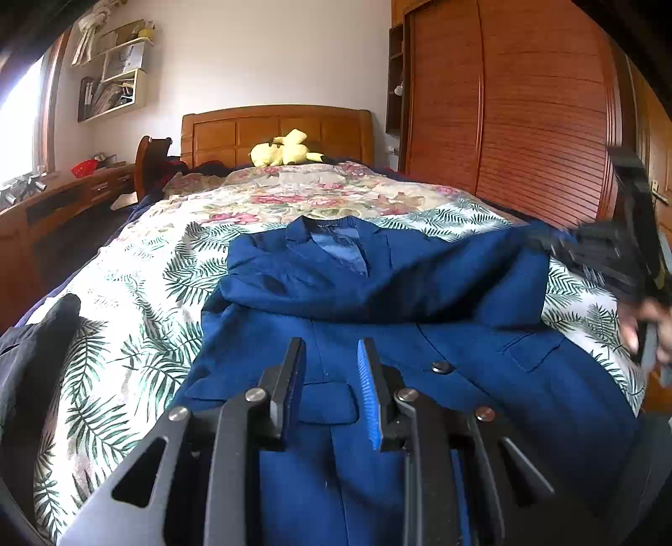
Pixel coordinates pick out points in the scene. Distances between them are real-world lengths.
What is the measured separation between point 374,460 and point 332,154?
1.944 metres

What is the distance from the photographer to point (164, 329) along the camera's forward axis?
27.1cm

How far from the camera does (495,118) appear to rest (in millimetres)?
835

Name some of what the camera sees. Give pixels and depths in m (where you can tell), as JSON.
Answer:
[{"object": "dark button", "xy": [441, 368], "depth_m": 0.209}, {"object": "wooden headboard", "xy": [277, 130], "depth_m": 1.603}, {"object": "yellow plush toy", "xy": [286, 149], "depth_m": 1.533}, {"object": "bed", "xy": [139, 294], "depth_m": 0.325}, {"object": "wardrobe", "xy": [525, 109]}, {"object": "blue jacket", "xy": [378, 328], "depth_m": 0.277}]

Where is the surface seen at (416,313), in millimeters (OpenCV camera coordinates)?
(94, 39, 283)

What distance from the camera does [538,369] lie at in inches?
7.96

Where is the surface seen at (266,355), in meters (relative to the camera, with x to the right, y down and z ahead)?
(-0.066, 0.074, 0.237)

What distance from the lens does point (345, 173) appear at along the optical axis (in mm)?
1510

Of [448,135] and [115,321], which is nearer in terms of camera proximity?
[115,321]

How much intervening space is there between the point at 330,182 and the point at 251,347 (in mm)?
1273

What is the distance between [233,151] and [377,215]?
134.1 cm

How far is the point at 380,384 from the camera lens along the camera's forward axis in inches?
3.36

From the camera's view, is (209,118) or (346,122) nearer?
(209,118)

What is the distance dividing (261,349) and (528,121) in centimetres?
120.3

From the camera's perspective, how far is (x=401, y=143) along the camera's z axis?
1.584 m

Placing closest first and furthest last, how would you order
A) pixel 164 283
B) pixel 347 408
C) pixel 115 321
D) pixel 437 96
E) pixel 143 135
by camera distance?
1. pixel 347 408
2. pixel 115 321
3. pixel 164 283
4. pixel 437 96
5. pixel 143 135

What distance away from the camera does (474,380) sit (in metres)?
0.199

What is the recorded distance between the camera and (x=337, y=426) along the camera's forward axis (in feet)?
0.533
